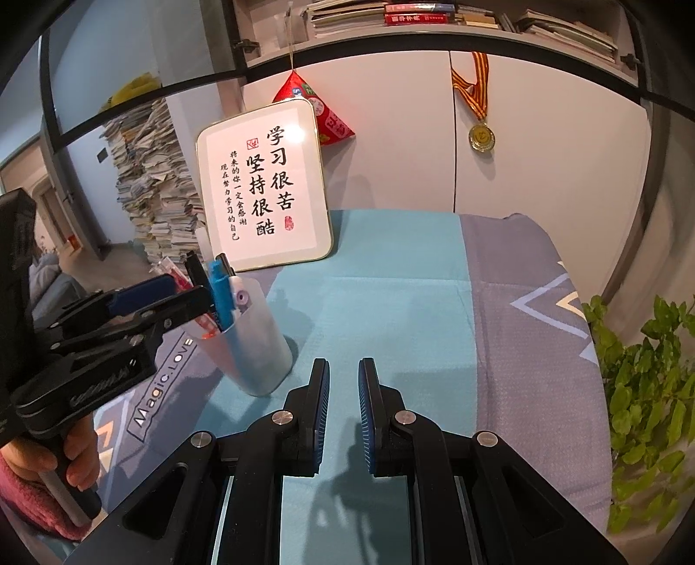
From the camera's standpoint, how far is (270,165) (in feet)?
1.10

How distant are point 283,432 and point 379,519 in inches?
5.83

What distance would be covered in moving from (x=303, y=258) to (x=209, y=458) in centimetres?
33.6

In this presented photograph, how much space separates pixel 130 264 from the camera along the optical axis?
1.77m

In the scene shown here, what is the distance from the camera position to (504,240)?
35.3cm

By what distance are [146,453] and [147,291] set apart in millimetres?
185

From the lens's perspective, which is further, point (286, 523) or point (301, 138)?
point (301, 138)

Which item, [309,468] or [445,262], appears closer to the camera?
[309,468]

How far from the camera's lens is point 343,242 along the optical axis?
1.323 ft

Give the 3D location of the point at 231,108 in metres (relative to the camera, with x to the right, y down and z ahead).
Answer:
(-0.299, -0.497, 0.533)

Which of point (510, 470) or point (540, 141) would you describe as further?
point (540, 141)

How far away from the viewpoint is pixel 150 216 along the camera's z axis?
112.5 centimetres

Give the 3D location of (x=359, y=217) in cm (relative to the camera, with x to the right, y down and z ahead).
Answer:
(2.4, -13.8, 45.3)

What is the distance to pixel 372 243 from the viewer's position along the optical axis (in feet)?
1.28

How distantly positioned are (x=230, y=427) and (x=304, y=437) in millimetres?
188

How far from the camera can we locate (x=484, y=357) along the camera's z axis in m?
0.23

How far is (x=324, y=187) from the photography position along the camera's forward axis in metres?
0.34
